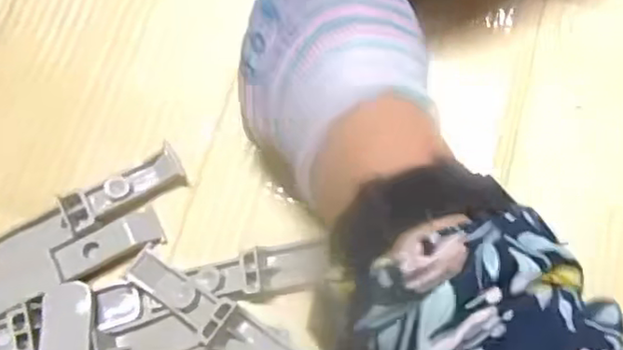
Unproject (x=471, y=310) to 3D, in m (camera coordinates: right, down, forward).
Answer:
(0.043, 0.036, 0.166)

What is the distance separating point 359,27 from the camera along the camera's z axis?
0.242 meters

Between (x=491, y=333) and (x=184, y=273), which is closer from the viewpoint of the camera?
(x=491, y=333)

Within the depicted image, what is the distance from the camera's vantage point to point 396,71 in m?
0.237

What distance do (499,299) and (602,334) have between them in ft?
0.101

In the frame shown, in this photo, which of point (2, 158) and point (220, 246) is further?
point (2, 158)

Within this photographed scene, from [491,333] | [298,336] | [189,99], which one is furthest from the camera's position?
[189,99]

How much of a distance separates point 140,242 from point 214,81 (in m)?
0.092

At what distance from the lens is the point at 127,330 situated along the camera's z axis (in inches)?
12.39

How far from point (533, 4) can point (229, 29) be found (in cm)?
16.8

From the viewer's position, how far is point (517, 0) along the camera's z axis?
0.334 meters

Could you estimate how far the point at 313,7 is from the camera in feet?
0.818

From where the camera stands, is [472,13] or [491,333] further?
[472,13]

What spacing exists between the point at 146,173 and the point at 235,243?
0.058 metres

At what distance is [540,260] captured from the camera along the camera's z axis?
17.5 cm

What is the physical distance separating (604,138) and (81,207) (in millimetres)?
271

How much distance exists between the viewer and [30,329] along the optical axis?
311mm

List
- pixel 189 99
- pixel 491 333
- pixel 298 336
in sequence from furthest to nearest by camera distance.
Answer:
pixel 189 99 > pixel 298 336 > pixel 491 333

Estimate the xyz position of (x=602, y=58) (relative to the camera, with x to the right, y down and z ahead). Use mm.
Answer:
(160, -64, 328)

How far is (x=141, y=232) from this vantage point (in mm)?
329

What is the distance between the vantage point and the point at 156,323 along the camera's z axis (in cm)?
31.3

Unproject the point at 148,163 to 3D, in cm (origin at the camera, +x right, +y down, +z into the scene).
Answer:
(-8.0, -0.6, 33.5)

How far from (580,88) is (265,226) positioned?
184mm
